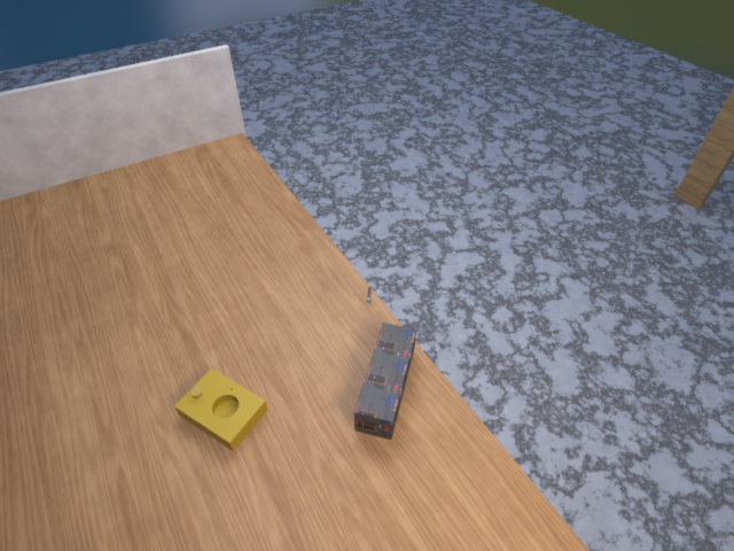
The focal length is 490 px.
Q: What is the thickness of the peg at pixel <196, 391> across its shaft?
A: ~18 millimeters
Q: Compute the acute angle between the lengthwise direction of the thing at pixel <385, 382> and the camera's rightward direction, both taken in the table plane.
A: ~75 degrees
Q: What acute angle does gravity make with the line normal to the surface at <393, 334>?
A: ~0 degrees
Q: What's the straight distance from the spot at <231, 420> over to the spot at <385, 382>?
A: ~286 millimeters
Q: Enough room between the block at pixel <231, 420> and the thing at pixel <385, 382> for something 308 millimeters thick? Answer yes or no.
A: no
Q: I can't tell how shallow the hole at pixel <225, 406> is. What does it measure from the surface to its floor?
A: ~20 millimeters
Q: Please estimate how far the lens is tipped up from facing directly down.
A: ~44 degrees
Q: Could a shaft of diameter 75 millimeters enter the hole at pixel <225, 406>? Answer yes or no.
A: no
